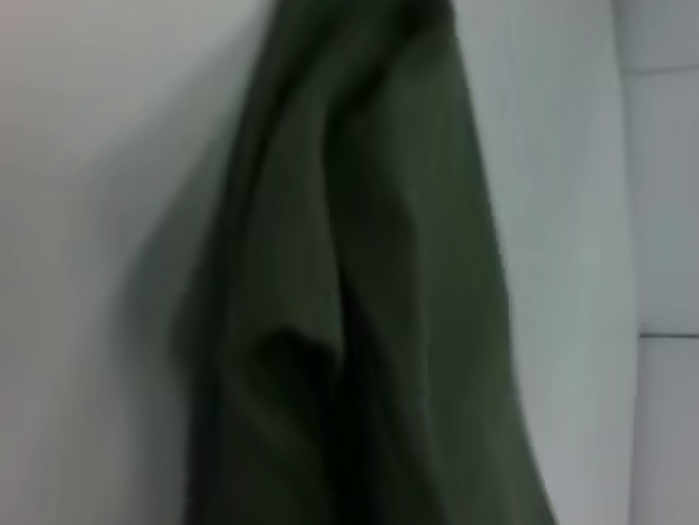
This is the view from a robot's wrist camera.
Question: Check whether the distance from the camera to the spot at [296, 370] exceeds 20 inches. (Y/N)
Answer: N.

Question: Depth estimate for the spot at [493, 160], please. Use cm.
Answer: ~46.3 centimetres.

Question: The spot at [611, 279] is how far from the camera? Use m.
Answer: ~0.937 metres.

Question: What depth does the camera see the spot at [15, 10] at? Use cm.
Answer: ~15.1 centimetres.

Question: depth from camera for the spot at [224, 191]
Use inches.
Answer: ~8.4 inches.

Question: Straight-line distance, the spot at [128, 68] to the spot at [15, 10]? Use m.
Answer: ~0.031 metres.

